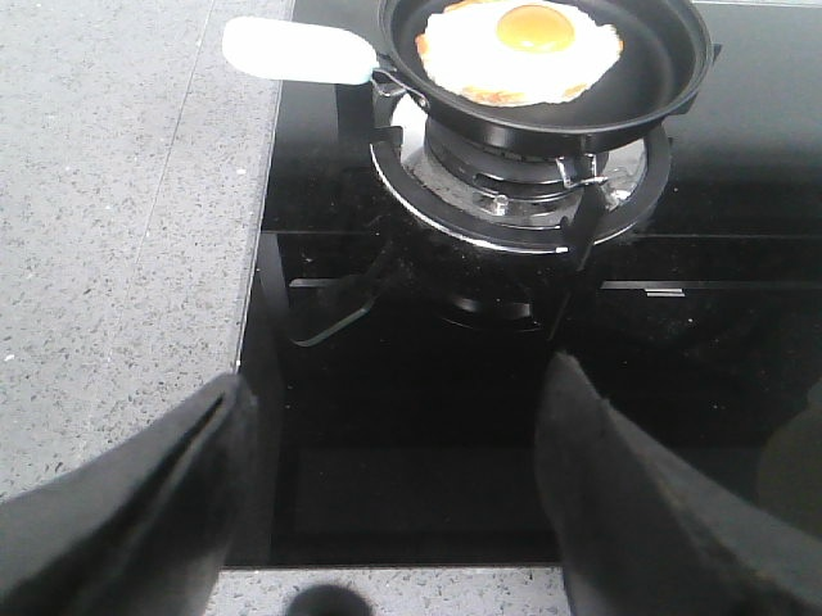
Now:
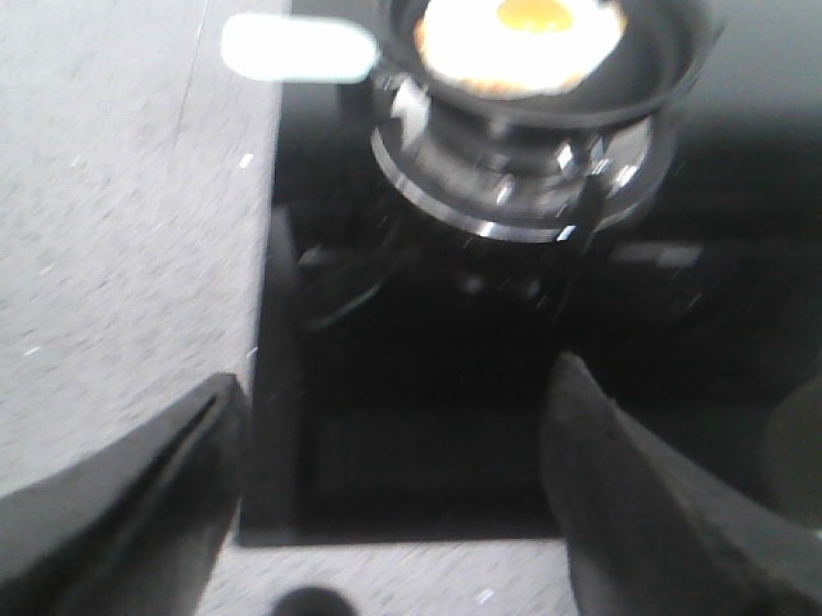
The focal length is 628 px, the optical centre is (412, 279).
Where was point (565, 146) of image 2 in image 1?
[563, 160]
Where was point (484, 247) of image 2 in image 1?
[481, 258]
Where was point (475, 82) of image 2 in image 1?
[477, 90]
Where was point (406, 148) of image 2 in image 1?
[405, 158]
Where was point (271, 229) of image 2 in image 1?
[262, 243]
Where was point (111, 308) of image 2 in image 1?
[94, 315]
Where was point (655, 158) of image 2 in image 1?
[651, 179]
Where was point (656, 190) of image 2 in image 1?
[656, 209]
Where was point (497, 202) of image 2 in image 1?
[495, 212]
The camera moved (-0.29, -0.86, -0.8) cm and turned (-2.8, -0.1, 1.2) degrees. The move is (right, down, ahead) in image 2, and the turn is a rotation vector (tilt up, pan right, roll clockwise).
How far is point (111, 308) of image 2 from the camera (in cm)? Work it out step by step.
Match in image 1: (94, 315)
Lens distortion: small
With the camera's turn undone = (94, 315) rotated by (2.8, 0.1, -1.2) degrees = (96, 291)
Disparity in y = 291 - 308 = -17 px
Pixels from centre = 291 - 279 = 12 px
Depth = (focal length · move down - pixels from centre · move ahead) / disparity = (628 · (-0.86) - 12 · (-0.8)) / (-17) = (-540.08 - (-9.6)) / (-17) = -530.48 / (-17) = 31.2 cm
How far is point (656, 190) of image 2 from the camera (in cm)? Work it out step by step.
Match in image 1: (656, 209)
Lens distortion: small
With the camera's turn undone = (656, 209) rotated by (2.8, 0.1, -1.2) degrees = (657, 173)
Disparity in y = 173 - 190 = -17 px
Pixels from centre = 173 - 279 = -106 px
Depth = (focal length · move down - pixels from centre · move ahead) / disparity = (628 · (-0.86) - (-106) · (-0.8)) / (-17) = (-540.08 - 84.8) / (-17) = -624.88 / (-17) = 36.8 cm
